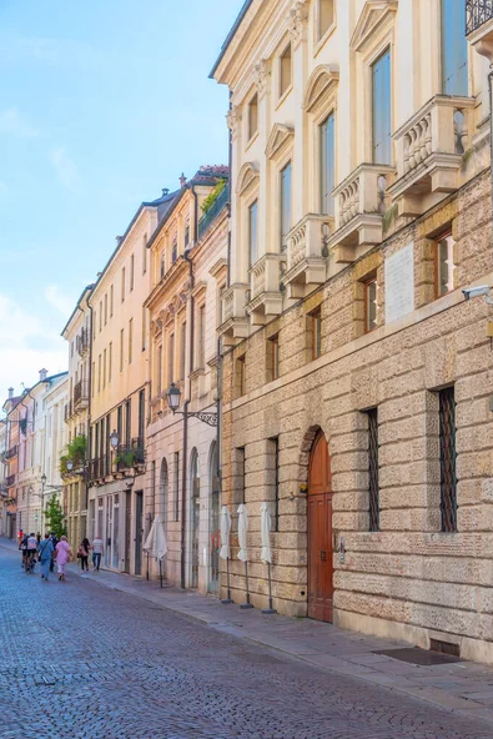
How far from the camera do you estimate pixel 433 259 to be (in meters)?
15.7

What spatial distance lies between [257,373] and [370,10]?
932 cm

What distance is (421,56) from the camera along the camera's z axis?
1588 cm

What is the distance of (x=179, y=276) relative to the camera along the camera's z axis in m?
35.0

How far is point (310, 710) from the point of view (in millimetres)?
10242

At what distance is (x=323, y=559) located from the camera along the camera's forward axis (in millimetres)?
20350

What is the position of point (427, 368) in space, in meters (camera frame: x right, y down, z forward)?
(2.55, -0.01, 15.34)

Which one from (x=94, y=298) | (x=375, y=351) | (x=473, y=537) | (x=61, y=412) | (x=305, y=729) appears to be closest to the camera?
(x=305, y=729)

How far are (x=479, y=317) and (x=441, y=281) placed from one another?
1.79m

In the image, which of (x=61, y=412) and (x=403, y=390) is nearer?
(x=403, y=390)

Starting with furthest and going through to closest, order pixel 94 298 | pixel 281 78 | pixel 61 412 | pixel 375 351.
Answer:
pixel 61 412 → pixel 94 298 → pixel 281 78 → pixel 375 351

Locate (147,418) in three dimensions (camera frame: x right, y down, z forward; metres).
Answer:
(-3.68, 1.84, 40.62)

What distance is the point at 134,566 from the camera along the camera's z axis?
42.7 meters

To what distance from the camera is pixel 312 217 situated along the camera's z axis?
20.1m

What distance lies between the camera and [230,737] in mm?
8837

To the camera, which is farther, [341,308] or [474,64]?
[341,308]

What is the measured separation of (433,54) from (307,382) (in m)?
7.36

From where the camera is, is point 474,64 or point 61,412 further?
point 61,412

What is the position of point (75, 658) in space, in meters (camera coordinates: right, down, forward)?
(-2.27, 3.83, 14.41)

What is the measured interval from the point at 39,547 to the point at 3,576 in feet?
6.72

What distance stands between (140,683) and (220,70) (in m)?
19.7

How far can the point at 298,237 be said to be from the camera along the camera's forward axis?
20880mm

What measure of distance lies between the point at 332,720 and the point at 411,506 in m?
6.42
